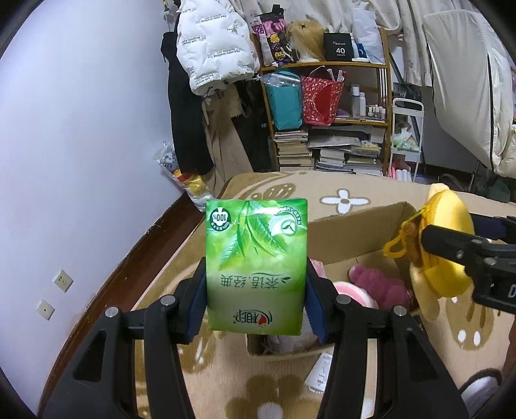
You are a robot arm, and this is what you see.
**Question:** What's the minimum gripper opening that fits around the green tissue pack at pixel x=256, y=264, in centimeters? A rough figure will do. Digits only.
**Answer:** 5

**Question:** Estimate, in the real 3D scene, the distance from the green tissue pack at pixel x=256, y=264 to the pink plush at pixel x=377, y=284. [centimeters] A rough figure will do. Digits only.
**Answer:** 22

**Question:** which is nearer, the white puffer jacket at pixel x=210, y=48 or the open cardboard box at pixel x=358, y=232
**Answer:** open cardboard box

**Question:** What distance separates the open cardboard box at pixel x=358, y=232 from the white puffer jacket at pixel x=210, y=48, in centimeters? A rough figure will do. Digits only.
**Answer:** 83

**Question:** Quick one: depth of the cluttered bookshelf at pixel x=329, y=113, in centimeters? A rough figure will do. Digits only.
**Answer:** 86

